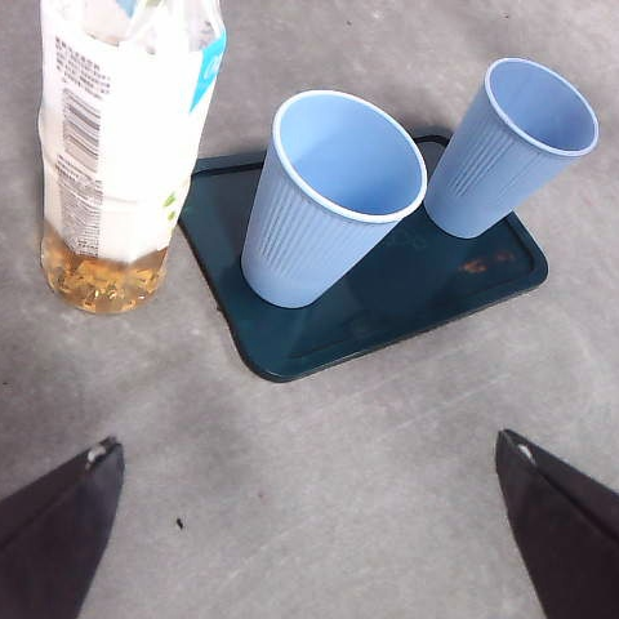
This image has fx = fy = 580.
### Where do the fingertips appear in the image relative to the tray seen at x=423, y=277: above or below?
Below.

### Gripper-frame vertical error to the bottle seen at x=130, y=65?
79 mm up.

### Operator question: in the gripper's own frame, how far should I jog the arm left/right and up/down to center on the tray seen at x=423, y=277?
80 mm to the right; 55 mm down.

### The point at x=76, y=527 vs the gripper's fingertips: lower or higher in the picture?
Lower.

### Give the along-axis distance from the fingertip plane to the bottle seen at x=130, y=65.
About 102 mm.

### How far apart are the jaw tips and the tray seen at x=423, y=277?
About 317 mm.

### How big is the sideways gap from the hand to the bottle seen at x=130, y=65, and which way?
60 mm to the left.

